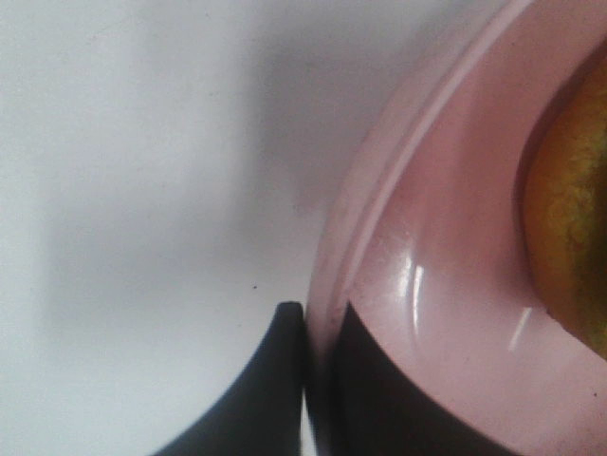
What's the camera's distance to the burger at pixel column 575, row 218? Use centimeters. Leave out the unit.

12.2

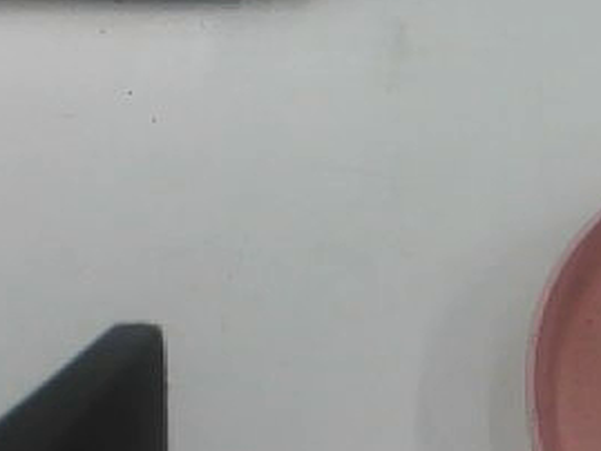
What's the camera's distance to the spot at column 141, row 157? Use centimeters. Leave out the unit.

47.9

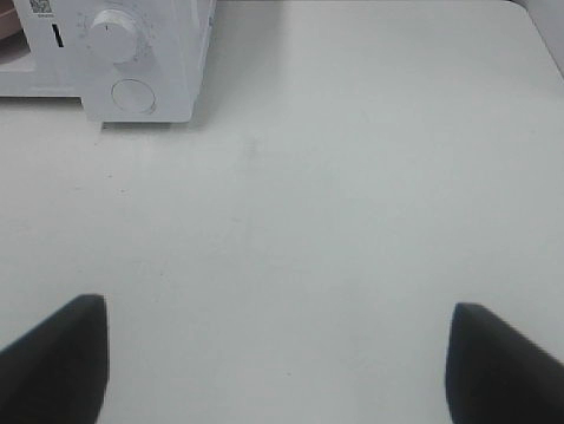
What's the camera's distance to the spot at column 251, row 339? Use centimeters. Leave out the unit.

39.4

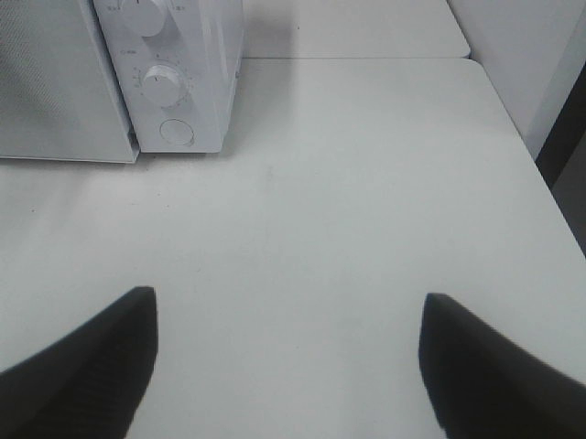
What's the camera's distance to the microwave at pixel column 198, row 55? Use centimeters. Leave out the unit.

43.1

